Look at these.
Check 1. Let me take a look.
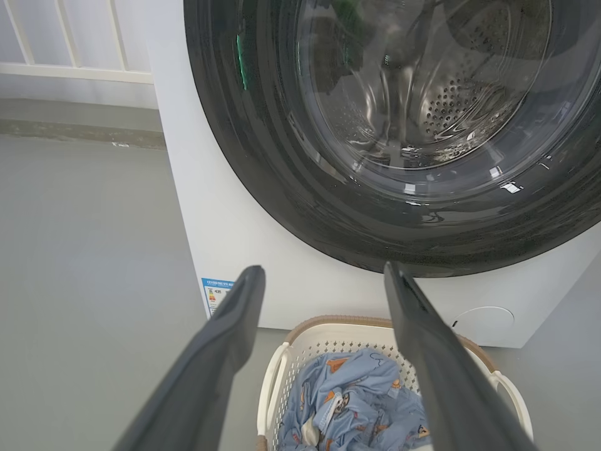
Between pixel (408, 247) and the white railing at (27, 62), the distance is 1.356 m.
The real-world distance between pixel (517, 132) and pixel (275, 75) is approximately 0.266 m.
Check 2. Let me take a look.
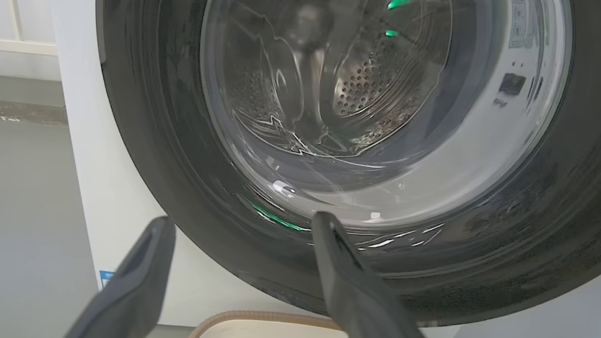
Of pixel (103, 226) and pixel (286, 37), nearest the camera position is pixel (286, 37).
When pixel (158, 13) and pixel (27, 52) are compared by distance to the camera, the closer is pixel (158, 13).
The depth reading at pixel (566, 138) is 0.357 m.
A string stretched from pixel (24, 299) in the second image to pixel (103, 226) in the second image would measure 0.254 m.
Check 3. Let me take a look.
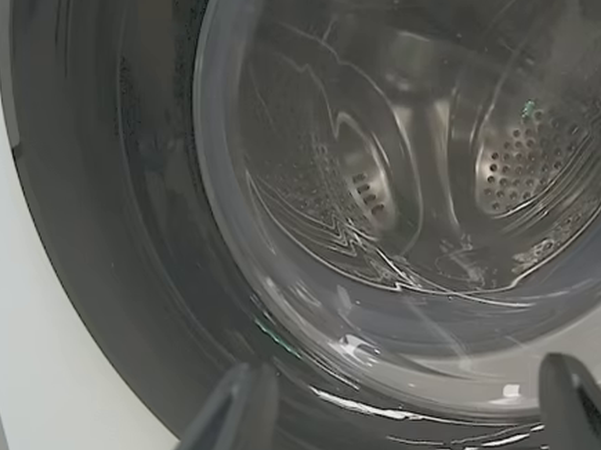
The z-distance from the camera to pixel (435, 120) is 0.414 m.
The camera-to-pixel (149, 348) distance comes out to 0.418 m.
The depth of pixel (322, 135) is 0.422 m.
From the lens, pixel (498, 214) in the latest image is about 0.435 m away.
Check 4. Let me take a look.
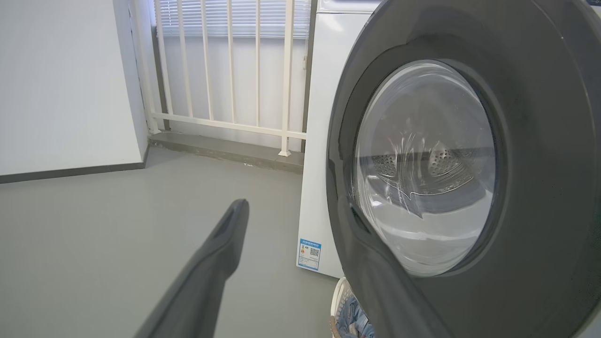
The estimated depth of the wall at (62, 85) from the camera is 1.004 m.
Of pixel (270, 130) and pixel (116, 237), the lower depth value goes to pixel (116, 237).
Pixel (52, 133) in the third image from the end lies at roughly 0.971 m from the camera.
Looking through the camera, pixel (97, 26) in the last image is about 0.989 m away.
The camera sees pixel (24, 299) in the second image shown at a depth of 0.524 m.
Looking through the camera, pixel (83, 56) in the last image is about 1.004 m away.
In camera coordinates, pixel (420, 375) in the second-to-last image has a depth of 0.424 m.
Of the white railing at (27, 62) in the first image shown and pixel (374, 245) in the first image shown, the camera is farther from the white railing at (27, 62) in the first image shown.
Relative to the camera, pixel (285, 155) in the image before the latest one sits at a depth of 0.421 m.
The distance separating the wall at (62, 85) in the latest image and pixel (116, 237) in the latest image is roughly 0.788 m.
